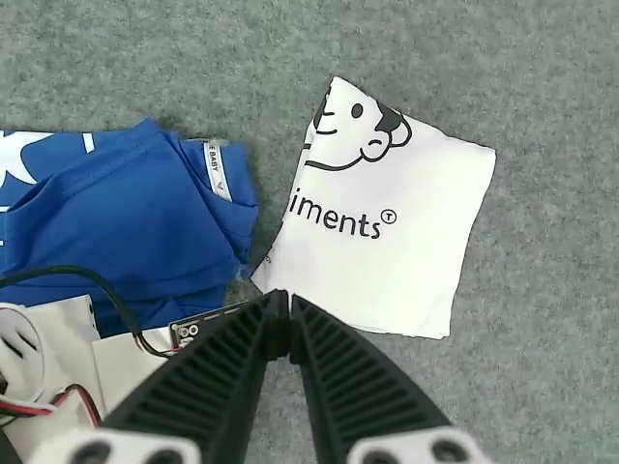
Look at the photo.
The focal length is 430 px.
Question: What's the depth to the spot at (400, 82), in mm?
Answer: 355 mm

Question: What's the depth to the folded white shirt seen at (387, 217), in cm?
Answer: 32.2 cm

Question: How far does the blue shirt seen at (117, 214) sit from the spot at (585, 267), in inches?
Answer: 15.4 in

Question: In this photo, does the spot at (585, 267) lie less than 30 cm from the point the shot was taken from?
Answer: No

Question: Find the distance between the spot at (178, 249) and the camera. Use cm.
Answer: 28.3 cm

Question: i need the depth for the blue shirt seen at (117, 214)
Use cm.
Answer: 27.4 cm

